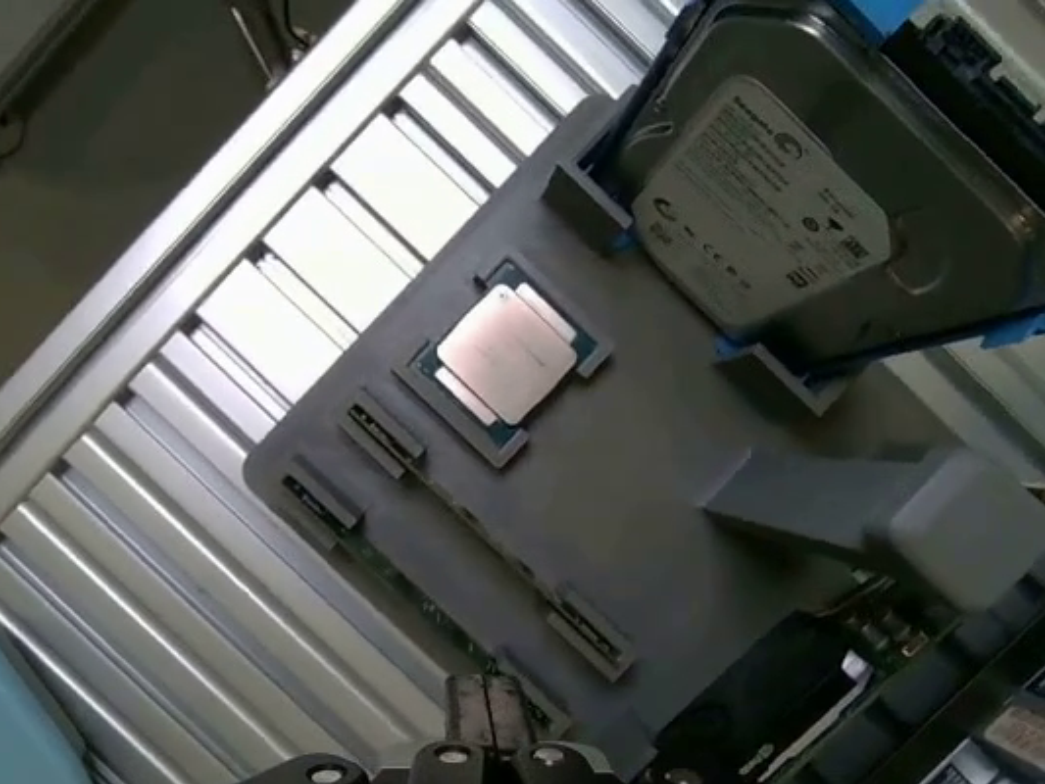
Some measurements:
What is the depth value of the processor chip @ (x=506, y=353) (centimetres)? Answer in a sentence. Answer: Measured from the camera, the processor chip @ (x=506, y=353) is 28.9 cm away.
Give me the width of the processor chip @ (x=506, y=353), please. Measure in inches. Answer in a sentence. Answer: The span of the processor chip @ (x=506, y=353) from edge to edge is 1.9 in.
